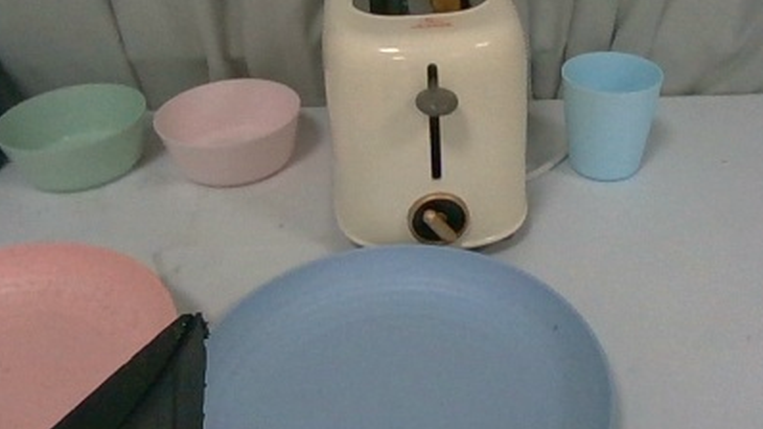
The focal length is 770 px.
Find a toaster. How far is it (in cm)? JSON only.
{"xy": [426, 85], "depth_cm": 45.2}
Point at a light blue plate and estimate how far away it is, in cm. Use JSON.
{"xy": [409, 426], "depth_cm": 40.7}
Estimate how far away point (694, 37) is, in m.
0.689
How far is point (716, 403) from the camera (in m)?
0.417
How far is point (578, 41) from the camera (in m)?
0.684
